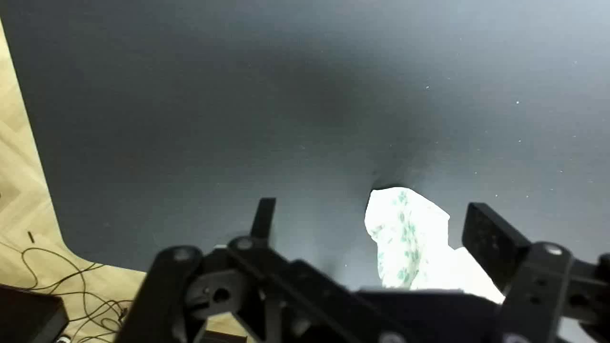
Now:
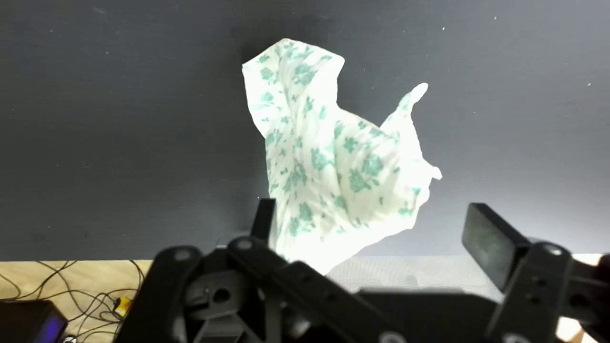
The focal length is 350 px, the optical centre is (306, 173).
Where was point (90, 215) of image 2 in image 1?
hidden
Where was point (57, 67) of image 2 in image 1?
[260, 169]
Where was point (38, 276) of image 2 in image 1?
[60, 272]
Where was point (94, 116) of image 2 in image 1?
[266, 197]
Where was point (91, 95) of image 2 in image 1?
[271, 186]
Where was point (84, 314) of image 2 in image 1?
[87, 317]
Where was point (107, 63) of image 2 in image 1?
[292, 172]
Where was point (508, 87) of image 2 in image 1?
[528, 233]
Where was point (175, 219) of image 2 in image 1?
hidden
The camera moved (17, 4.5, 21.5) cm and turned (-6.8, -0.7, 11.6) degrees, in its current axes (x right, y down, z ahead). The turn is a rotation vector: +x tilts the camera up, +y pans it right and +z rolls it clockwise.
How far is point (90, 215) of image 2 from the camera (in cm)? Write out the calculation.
Same point in image 1: hidden, so can't triangulate
Depth ≈ 47.6 cm
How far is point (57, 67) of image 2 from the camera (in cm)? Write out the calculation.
Same point in image 1: (260, 169)
Lens distortion: small
With the camera's turn undone = (260, 169) rotated by (6.8, 0.7, -11.6) degrees = (260, 137)
Disparity in x = 260 - 57 = 203 px
Pixels from centre = 260 - 306 = -46 px
Depth = (focal length · move right - pixels from centre · move ahead) / disparity = (350 · 17 - (-46) · 21.5) / 203 = (5950 - (-989)) / 203 = 6939 / 203 = 34.2 cm
